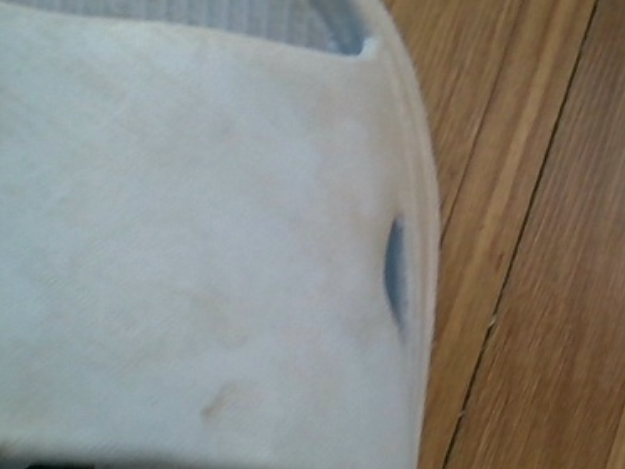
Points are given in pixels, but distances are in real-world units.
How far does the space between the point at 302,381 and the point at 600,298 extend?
9.6cm

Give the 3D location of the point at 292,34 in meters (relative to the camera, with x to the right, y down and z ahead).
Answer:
(-0.004, -0.040, 0.140)

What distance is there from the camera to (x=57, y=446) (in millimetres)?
79

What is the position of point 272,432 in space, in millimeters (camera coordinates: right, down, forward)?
(-5, 26, 85)

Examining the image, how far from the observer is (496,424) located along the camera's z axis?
147 millimetres

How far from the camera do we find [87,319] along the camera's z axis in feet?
0.27

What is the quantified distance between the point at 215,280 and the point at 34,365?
0.082ft

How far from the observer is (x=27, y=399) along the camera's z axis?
8.0 cm

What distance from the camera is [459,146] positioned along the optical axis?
159mm

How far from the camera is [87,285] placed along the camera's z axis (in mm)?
85

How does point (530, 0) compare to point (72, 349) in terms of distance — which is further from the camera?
point (530, 0)

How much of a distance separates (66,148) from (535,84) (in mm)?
115

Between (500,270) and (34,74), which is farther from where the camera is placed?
(500,270)

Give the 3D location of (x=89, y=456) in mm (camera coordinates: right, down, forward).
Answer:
(-27, 27, 80)

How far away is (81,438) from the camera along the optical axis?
0.08 meters

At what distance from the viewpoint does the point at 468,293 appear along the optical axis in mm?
152

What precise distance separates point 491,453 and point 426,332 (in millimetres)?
31

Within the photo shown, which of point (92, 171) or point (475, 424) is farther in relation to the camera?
point (475, 424)

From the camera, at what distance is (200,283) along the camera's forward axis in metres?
0.09

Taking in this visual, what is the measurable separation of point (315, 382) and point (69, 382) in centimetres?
3.2
